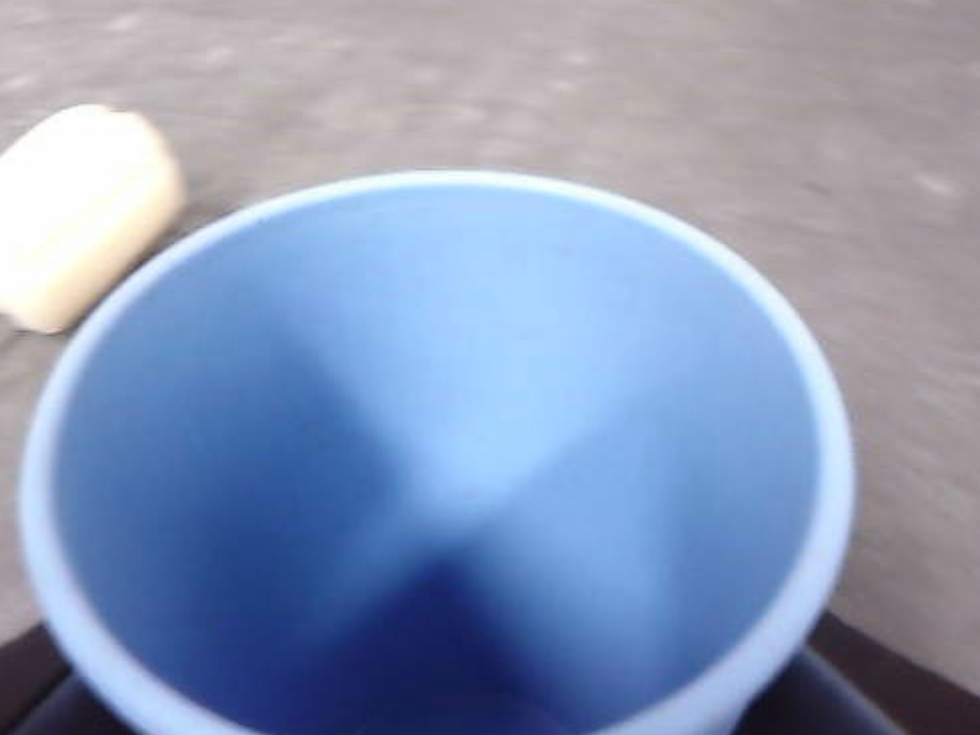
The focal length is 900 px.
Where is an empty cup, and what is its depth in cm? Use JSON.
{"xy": [431, 511], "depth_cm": 14.1}
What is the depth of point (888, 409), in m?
0.245
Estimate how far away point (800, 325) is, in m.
0.087
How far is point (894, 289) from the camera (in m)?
0.278
